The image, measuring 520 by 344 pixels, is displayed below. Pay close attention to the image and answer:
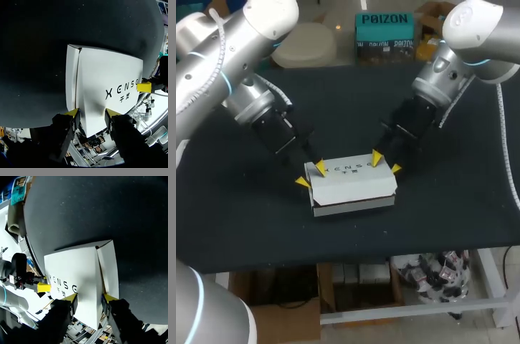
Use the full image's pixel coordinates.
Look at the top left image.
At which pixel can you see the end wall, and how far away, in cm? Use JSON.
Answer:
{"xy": [92, 112], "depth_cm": 10.0}

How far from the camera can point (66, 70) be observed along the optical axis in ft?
0.377

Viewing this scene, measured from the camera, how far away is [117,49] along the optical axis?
0.465ft

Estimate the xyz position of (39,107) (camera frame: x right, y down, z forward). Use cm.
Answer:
(-10.0, 5.1, 13.9)

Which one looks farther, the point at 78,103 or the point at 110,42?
the point at 110,42

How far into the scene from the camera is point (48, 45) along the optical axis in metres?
0.085

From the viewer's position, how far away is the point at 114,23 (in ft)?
0.318

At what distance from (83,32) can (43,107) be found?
167 millimetres

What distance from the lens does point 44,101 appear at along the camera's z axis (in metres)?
0.138

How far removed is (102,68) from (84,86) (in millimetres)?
32

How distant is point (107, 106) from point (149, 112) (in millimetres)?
1499

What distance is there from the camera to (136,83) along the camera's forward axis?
159 millimetres

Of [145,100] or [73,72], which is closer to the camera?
[73,72]

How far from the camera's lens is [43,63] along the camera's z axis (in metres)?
0.097

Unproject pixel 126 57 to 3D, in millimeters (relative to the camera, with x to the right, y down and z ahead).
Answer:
(74, -48, 109)

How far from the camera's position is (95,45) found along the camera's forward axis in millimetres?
116

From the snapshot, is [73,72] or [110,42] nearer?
[73,72]

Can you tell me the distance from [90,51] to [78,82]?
0.038m
